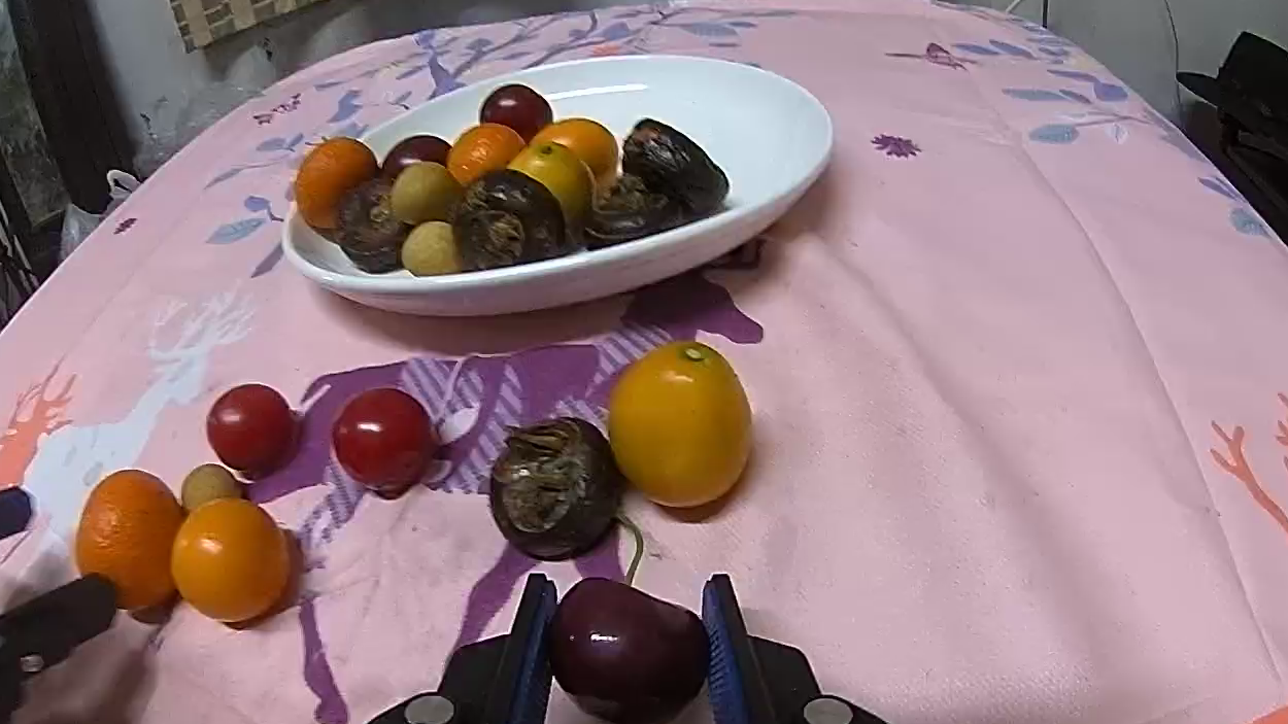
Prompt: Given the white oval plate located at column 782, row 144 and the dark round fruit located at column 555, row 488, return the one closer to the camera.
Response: the dark round fruit

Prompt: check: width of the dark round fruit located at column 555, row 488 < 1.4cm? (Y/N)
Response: N

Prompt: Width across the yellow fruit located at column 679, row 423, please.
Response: approx. 3.4cm

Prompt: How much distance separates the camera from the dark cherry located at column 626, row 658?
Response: approx. 10.3cm

